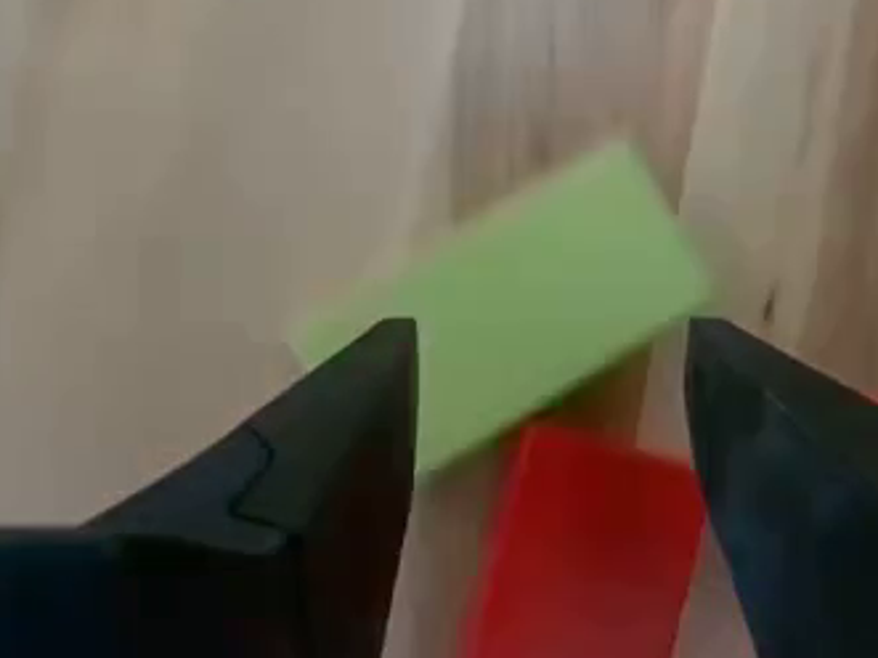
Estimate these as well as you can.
left-right and up-down from the gripper axis to the red block at (598, 524): Right by 7 millimetres, down by 30 millimetres
remaining gripper advance to the red block at (598, 524): 6 millimetres
tool tip to the light green block at (505, 311) along axis: 18 millimetres
lateral gap from the gripper to the light green block at (505, 311): Left by 7 millimetres
